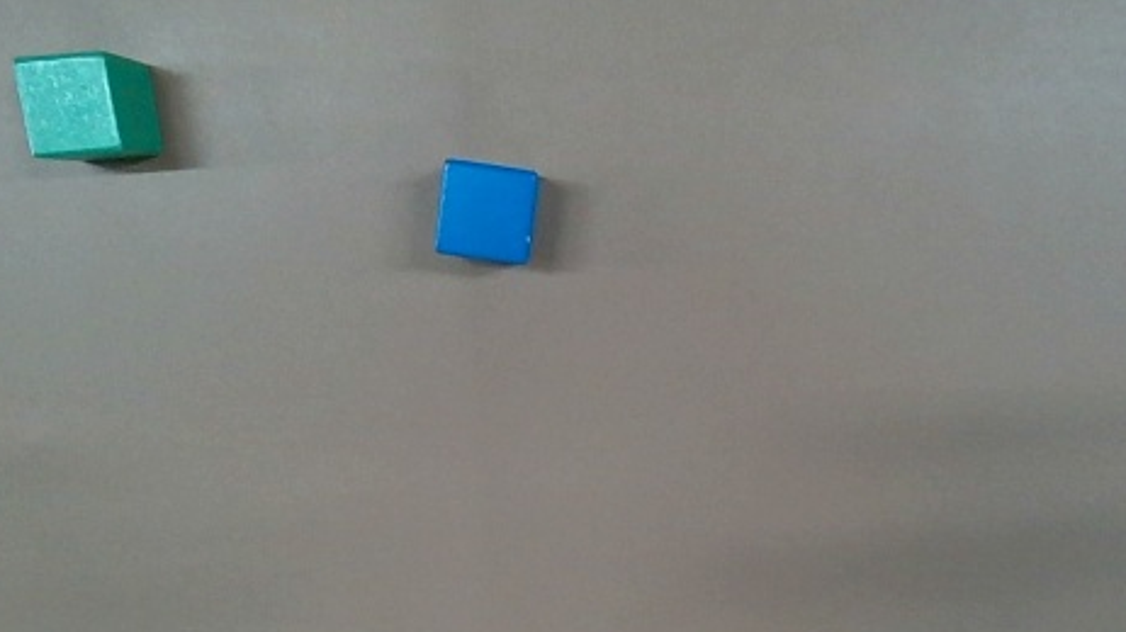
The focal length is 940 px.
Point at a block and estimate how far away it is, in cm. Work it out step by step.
Position in the image: (88, 103)
Edge pixels: (84, 51), (92, 158)
Size in pixels = sqrt((92 - 84)^2 + (158 - 51)^2) = 107 px
True size: about 5.3 cm
Distance = focal length * true size / size in pixels = 940 * 5.3 / 107 = 46.6 cm
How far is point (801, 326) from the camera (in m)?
0.57
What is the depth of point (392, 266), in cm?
55.7
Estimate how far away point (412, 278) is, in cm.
55.8
